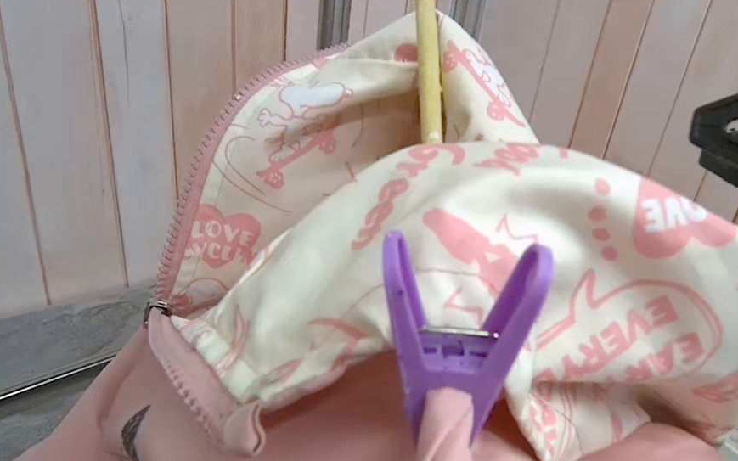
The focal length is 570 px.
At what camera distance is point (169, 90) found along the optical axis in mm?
657

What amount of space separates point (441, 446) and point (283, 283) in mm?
86

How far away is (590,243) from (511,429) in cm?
5.0

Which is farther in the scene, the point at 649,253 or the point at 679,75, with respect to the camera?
the point at 679,75

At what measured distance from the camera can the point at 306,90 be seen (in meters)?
0.230

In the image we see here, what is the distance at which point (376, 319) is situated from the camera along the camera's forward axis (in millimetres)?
142

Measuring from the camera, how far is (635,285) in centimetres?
14.1

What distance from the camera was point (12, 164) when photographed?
58.4cm

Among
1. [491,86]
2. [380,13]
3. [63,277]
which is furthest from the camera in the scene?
[380,13]

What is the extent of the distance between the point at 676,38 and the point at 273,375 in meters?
0.692

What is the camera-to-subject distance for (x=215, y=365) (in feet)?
0.556

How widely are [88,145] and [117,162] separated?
30mm

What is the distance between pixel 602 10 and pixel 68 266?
0.680 m

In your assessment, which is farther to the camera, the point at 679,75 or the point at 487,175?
the point at 679,75

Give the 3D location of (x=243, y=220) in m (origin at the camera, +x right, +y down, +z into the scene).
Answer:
(-0.047, -0.002, 0.234)

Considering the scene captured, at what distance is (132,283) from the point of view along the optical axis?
2.238ft

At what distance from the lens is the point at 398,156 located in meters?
0.179

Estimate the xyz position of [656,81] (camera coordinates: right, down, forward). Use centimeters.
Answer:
(35.9, -17.2, 69.1)

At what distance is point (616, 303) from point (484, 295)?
0.130ft

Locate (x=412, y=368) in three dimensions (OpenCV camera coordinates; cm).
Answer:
(0.9, 2.6, 10.9)

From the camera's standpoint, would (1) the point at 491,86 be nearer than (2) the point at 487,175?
No

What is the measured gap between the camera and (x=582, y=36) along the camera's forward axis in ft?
2.486

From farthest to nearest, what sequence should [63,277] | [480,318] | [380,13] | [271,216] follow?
1. [380,13]
2. [63,277]
3. [271,216]
4. [480,318]
